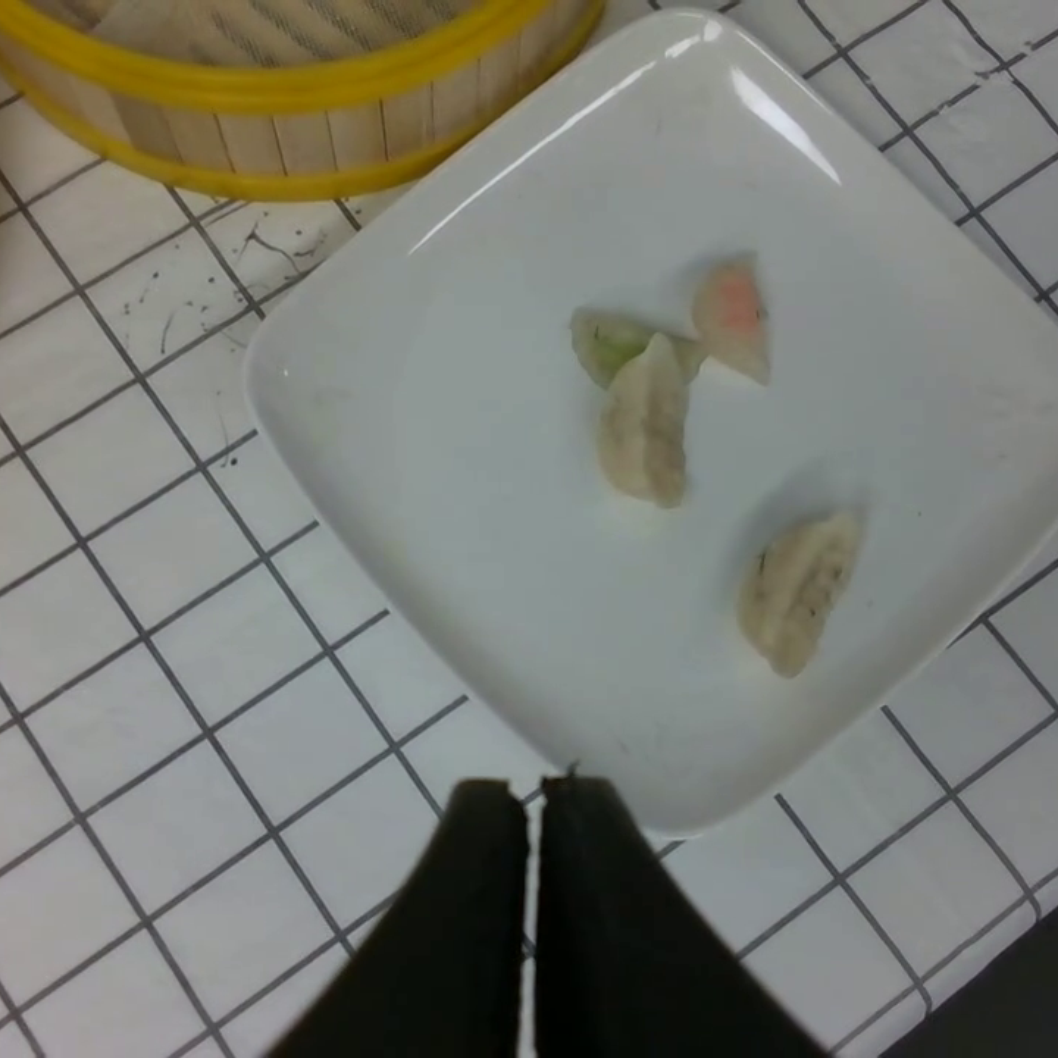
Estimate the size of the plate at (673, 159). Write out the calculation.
Actual size ≈ 23.5 cm
Opposite edges: (447, 162), (912, 671)
Apparent size = √((912 - 447)² + (671 - 162)²) = 689 px
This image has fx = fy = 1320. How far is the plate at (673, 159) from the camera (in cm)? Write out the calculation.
Distance = focal length · actual size / apparent size = 1320 · 23.5 / 689 = 45.0 cm
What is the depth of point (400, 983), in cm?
8.1
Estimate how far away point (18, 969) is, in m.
0.416
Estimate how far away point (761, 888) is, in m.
0.431
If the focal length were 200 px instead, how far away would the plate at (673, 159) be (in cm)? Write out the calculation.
Distance = focal length · actual size / apparent size = 200 · 23.5 / 689 = 6.8 cm
